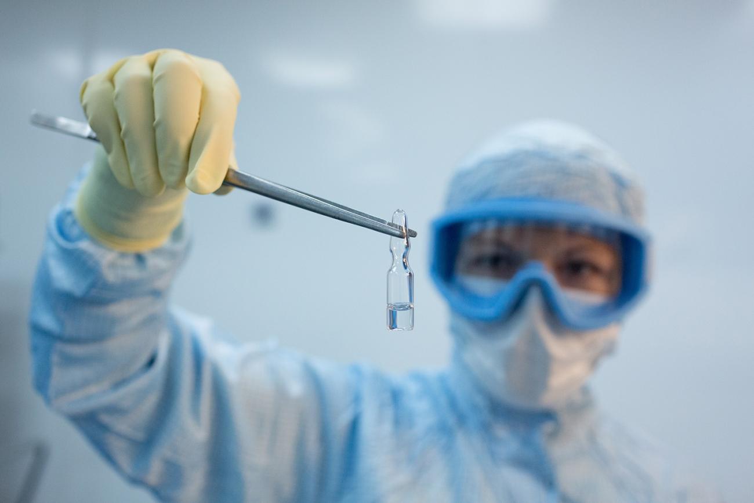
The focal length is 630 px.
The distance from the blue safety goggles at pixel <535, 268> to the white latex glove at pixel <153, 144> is 323 millimetres.
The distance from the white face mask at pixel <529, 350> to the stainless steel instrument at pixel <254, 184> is 311 millimetres.
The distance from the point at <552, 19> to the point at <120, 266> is 534 millimetres.
